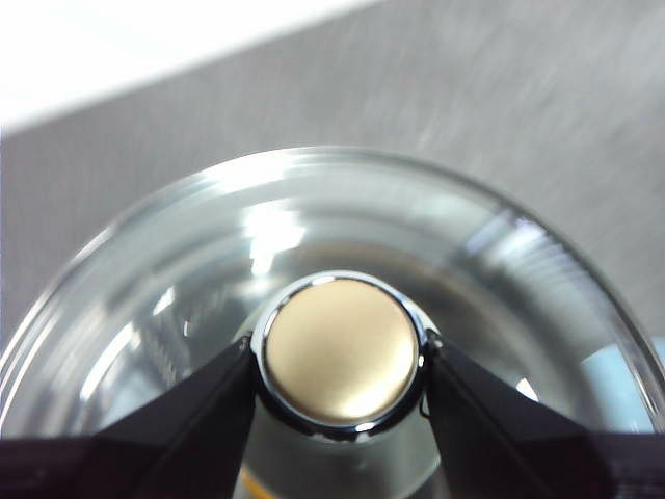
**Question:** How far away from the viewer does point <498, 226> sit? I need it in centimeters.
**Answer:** about 19.7cm

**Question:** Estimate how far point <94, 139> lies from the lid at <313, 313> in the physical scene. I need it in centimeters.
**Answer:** about 50.5cm

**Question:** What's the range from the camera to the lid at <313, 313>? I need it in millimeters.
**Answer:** about 113mm

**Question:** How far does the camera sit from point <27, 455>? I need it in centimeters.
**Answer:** about 5.5cm

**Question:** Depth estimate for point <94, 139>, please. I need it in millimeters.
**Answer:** about 522mm

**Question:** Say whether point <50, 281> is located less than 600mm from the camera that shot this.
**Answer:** yes

